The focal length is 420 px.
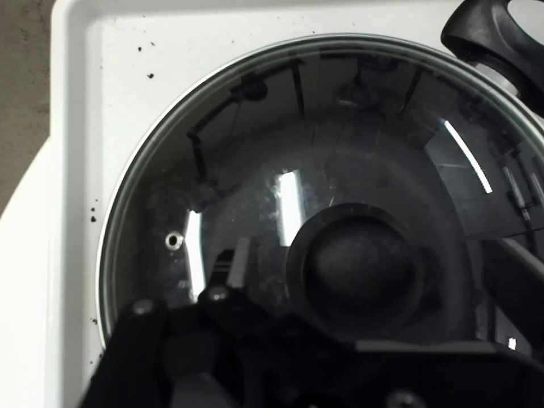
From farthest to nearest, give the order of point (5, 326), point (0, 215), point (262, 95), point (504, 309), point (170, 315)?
1. point (0, 215)
2. point (5, 326)
3. point (262, 95)
4. point (504, 309)
5. point (170, 315)

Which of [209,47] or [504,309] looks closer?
[504,309]

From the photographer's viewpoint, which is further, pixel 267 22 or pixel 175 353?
pixel 267 22

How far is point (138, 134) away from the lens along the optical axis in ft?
1.099

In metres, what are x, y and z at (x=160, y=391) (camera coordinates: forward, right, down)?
(0.086, -0.023, 0.038)

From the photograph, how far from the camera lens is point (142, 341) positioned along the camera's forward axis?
9.6cm

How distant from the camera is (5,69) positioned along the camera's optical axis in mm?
1095

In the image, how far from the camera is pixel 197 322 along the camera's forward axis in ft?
0.365

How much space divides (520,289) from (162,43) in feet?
1.020

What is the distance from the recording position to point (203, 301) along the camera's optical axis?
0.113 m

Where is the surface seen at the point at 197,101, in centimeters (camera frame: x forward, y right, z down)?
(22.2, -3.9, -5.4)

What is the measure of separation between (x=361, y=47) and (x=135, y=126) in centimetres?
19.6

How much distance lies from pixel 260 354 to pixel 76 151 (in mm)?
284

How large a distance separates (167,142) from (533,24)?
312mm

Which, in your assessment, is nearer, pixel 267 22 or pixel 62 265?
pixel 62 265

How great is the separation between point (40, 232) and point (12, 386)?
0.116m

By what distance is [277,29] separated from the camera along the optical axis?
33.9cm

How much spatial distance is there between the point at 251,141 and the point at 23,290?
0.224 m

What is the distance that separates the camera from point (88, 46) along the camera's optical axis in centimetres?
34.0

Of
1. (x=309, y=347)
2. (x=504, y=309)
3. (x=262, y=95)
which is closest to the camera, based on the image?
(x=309, y=347)

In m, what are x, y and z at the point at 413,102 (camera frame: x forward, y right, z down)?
(0.232, 0.080, -0.058)

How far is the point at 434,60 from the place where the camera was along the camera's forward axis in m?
0.214

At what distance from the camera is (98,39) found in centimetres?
34.3
